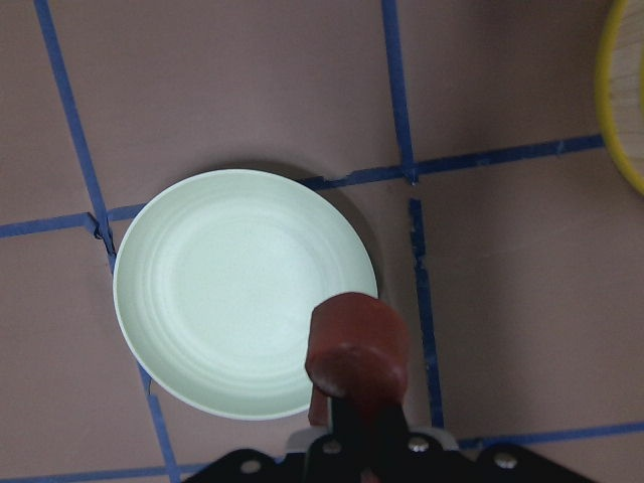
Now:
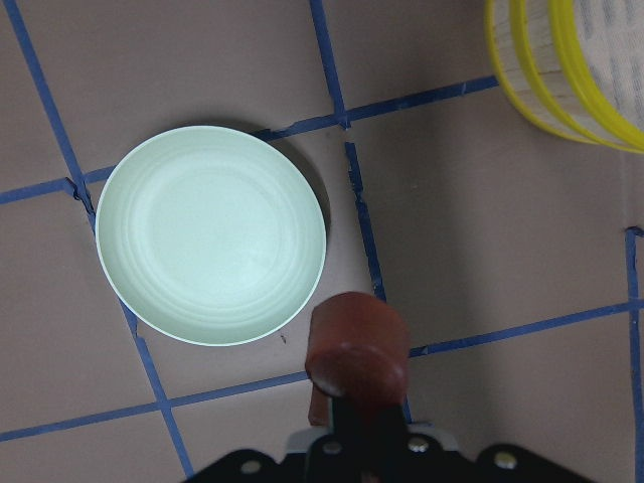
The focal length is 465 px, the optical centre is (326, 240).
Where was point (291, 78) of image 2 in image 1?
[353, 121]
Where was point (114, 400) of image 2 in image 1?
[118, 460]
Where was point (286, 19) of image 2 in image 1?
[354, 53]
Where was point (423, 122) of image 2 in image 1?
[505, 182]
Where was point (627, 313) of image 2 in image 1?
out of view
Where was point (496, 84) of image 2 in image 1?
[602, 145]
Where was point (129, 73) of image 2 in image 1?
[168, 102]
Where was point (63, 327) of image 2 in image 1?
[71, 375]
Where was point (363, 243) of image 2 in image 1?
[419, 315]
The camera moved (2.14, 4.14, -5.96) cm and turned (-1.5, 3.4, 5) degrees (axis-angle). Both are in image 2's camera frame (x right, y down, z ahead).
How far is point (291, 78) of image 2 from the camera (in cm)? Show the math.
Match in image 1: (353, 121)
Lens distortion: small
Corrected for the turn = (353, 121) rotated by (1.5, -3.4, -5) degrees = (314, 107)
Shift in y = 107 - 78 = 29 px
Pixels from centre = 107 - 240 = -133 px
Depth = (focal length * move down - pixels from centre * move ahead) / shift = (465 * 4.14 - (-133) * (-5.96)) / 29 = (1925.1 - 792.68) / 29 = 1132.42 / 29 = 39.0 cm
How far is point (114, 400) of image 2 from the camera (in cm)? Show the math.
Match in image 1: (118, 460)
Lens distortion: small
Corrected for the turn = (118, 460) rotated by (1.5, -3.4, -5) degrees = (107, 470)
Shift in y = 470 - 400 = 70 px
Pixels from centre = 470 - 240 = 230 px
Depth = (focal length * move down - pixels from centre * move ahead) / shift = (465 * 4.14 - 230 * (-5.96)) / 70 = (1925.1 - (-1370.8)) / 70 = 3295.9 / 70 = 47.1 cm
